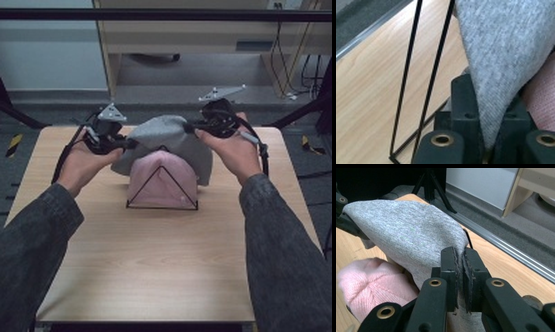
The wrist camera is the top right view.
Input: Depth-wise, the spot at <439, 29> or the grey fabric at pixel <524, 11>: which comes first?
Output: grey fabric at pixel <524, 11>
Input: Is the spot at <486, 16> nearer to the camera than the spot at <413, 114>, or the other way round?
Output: spot at <486, 16>
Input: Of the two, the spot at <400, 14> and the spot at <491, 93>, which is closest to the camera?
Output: spot at <491, 93>
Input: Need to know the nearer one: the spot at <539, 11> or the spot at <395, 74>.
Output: spot at <539, 11>
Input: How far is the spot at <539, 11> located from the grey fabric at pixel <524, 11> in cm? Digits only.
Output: 0.4
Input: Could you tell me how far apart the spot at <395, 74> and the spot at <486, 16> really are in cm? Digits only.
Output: 28.2
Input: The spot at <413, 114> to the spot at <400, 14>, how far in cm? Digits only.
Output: 17.6
